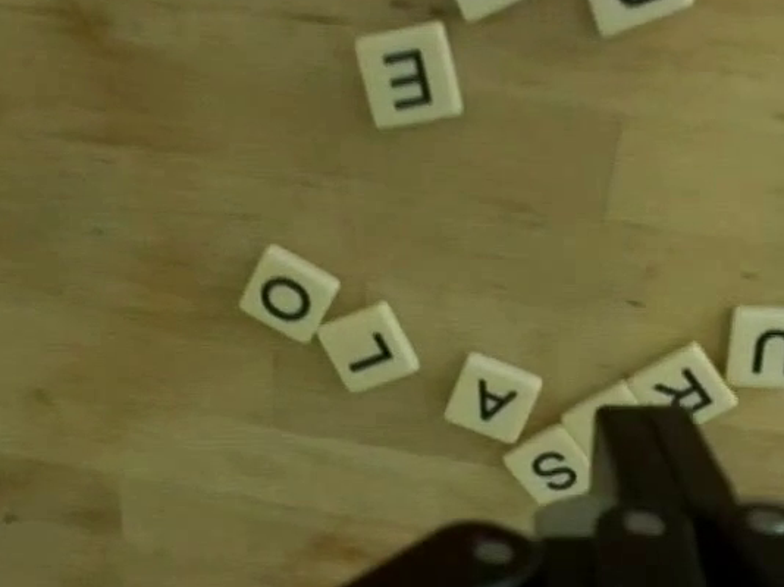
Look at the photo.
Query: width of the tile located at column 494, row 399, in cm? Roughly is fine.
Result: 2 centimeters
